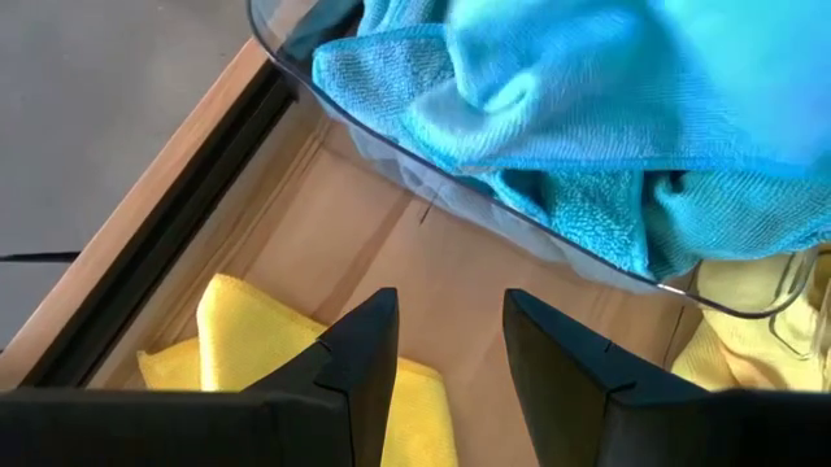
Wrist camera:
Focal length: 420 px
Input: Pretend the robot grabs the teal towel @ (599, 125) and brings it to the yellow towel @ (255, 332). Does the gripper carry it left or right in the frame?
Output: Left.
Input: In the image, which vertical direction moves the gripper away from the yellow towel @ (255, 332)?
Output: Up.
